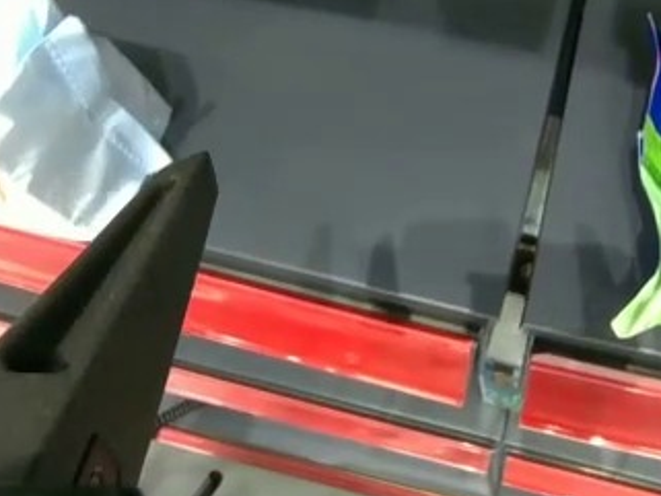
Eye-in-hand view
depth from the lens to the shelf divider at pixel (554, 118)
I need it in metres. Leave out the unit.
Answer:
0.300
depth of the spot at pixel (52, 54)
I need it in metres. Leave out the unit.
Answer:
0.235
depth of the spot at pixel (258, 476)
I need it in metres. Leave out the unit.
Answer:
1.175
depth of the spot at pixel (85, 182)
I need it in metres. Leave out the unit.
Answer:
0.283
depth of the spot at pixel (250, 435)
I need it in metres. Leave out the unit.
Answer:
1.083
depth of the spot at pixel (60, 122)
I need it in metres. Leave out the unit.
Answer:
0.257
